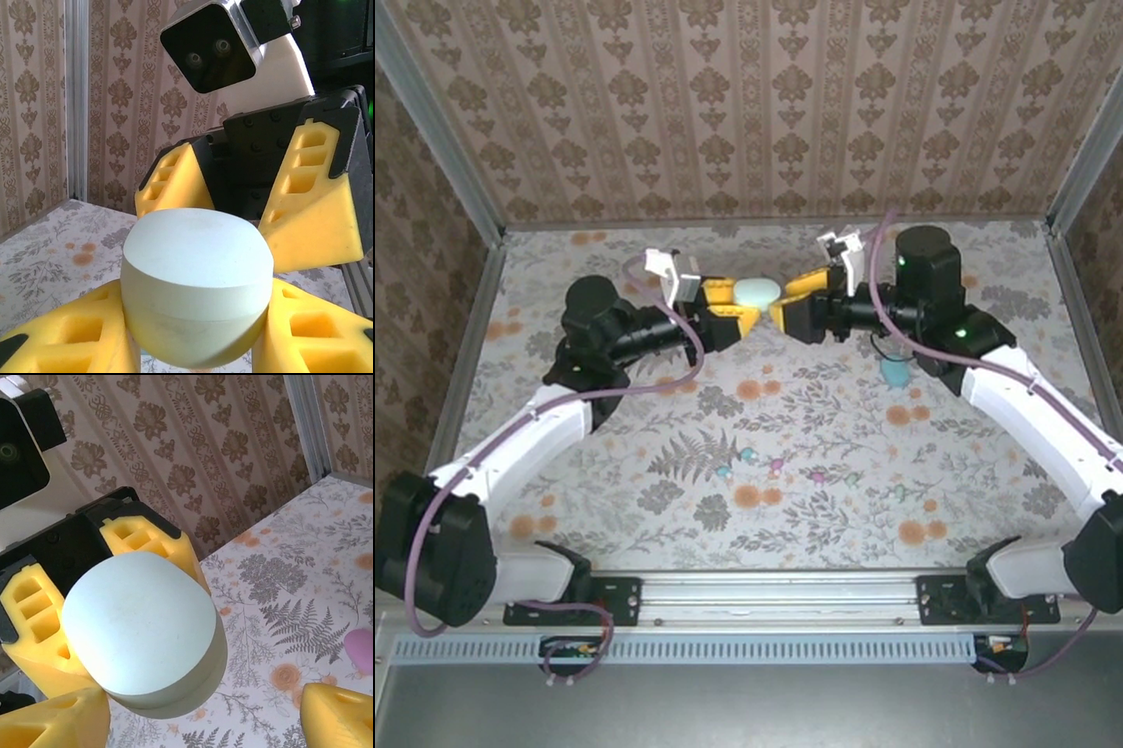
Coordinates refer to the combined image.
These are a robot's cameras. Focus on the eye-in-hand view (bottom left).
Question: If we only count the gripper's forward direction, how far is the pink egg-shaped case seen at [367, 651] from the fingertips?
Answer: About 0.248 m

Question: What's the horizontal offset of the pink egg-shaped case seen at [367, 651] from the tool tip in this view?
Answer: Right: 0.203 m

